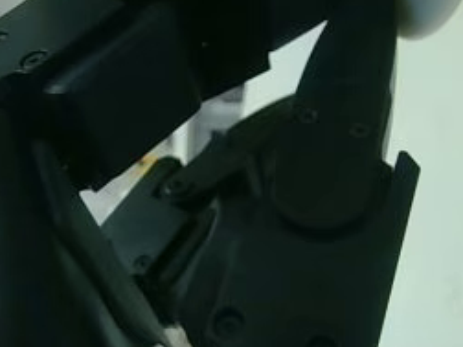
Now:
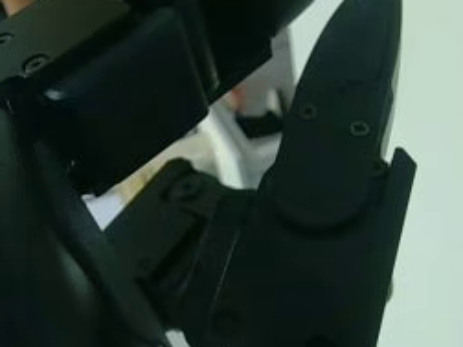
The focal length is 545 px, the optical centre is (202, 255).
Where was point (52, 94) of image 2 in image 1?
on the gripper
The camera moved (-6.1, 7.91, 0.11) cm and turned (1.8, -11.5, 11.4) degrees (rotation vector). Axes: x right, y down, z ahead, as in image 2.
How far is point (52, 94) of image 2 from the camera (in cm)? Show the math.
In image 1: it moves with the camera, so can't triangulate
Depth by eye ≈ 8.4 cm
